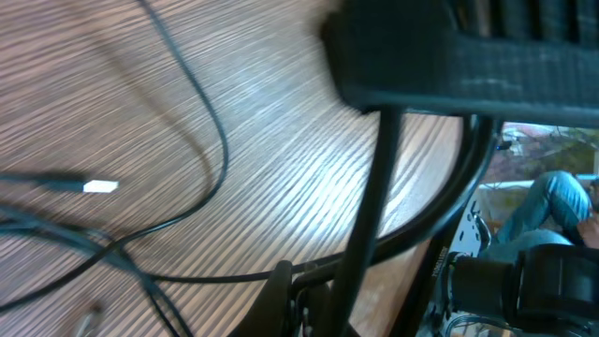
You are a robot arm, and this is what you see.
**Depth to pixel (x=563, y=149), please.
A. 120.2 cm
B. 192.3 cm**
B.

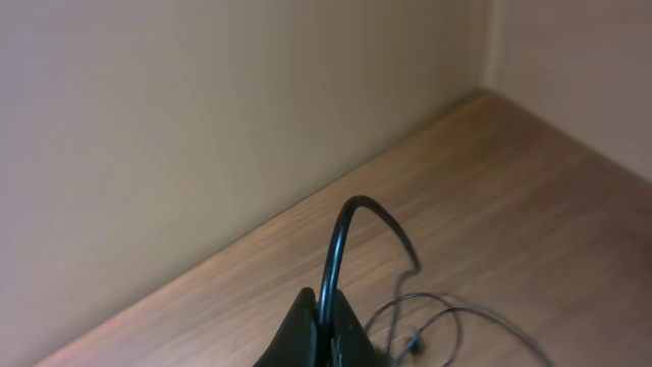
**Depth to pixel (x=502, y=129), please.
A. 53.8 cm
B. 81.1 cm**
A.

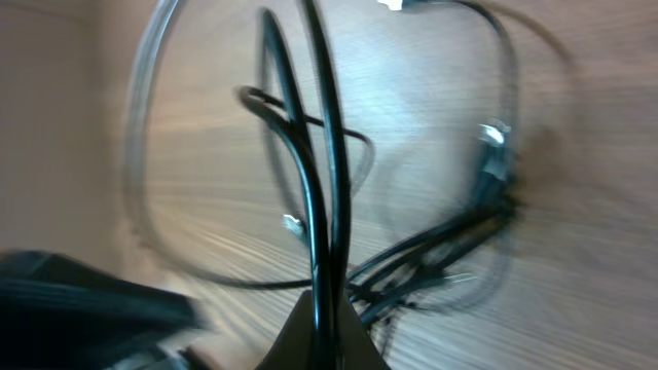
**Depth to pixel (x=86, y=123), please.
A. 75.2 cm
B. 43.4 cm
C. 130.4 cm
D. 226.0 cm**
A.

